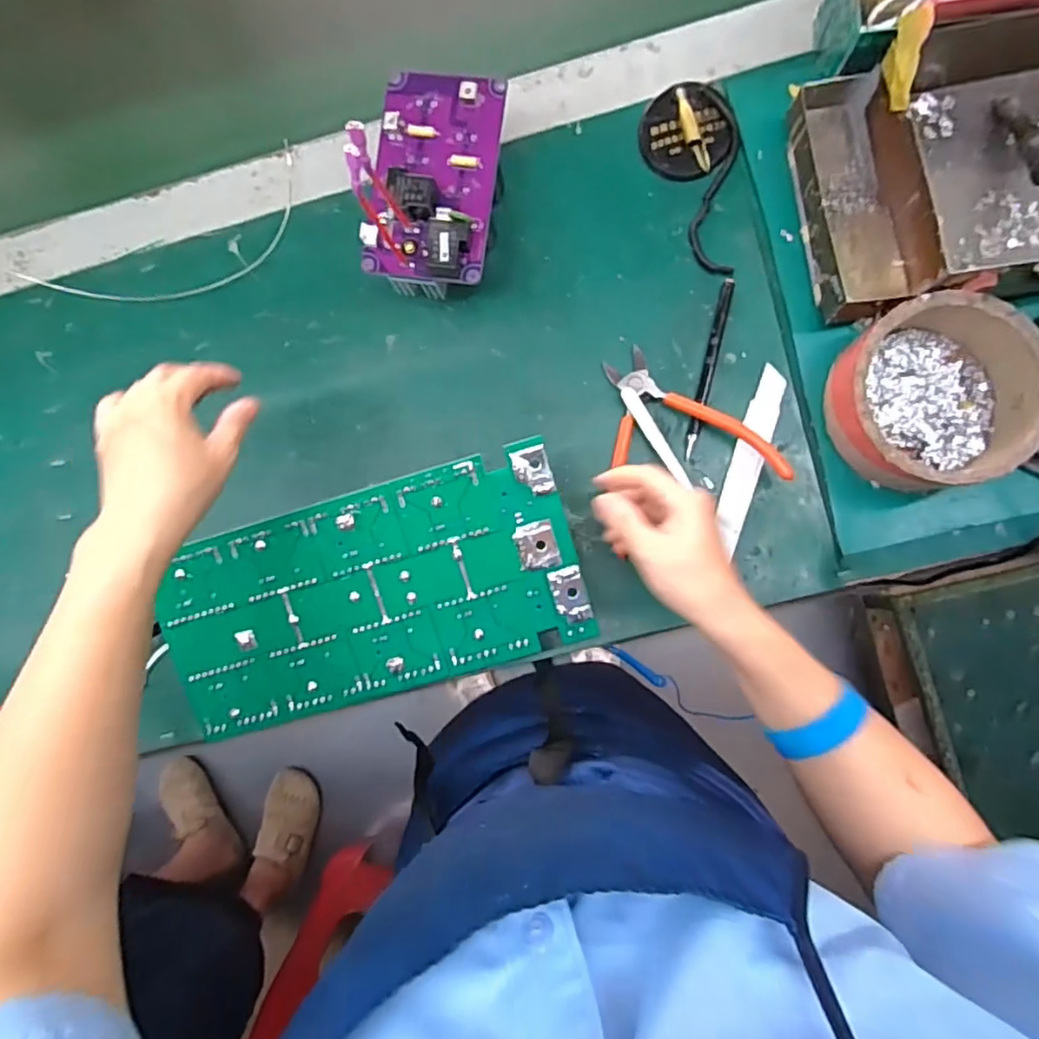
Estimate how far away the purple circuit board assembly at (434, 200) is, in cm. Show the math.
Opposite edges: (426, 72), (426, 297)
True span across the view ~ 16.3 cm
Span in pixels = 297 - 72 = 225 px
Focal length ~ 620 px
Depth = focal length * true span / span in pixels = 620 * 16.3 / 225 = 44.9 cm
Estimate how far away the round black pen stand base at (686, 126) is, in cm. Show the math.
Opposite edges: (686, 82), (686, 182)
True span across the view ~ 7.5 cm
Span in pixels = 182 - 82 = 100 px
Depth = focal length * true span / span in pixels = 620 * 7.5 / 100 = 46.5 cm
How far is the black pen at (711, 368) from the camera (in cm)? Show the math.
Opposite edges: (729, 278), (687, 461)
True span across the view ~ 14.0 cm
Span in pixels = sqrt((729 - 687)**2 + (461 - 278)**2) = 188 px
Depth = focal length * true span / span in pixels = 620 * 14.0 / 188 = 46.2 cm
